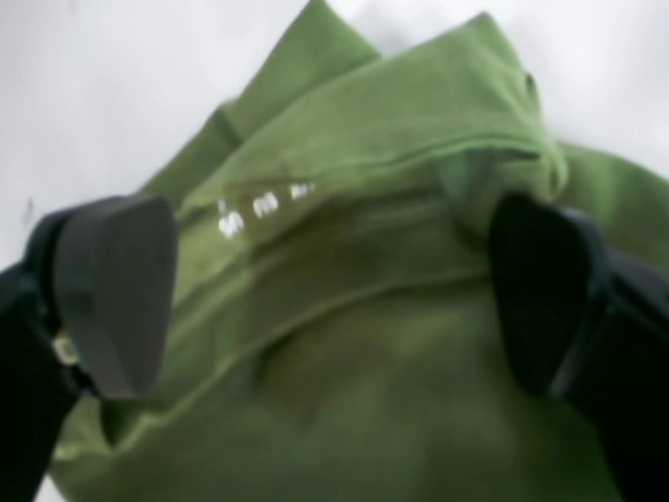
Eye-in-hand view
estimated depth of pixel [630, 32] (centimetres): 15.2
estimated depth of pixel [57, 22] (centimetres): 25.3
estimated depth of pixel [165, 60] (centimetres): 22.2
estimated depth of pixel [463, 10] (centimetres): 17.2
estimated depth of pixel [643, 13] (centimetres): 15.1
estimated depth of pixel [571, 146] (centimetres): 14.8
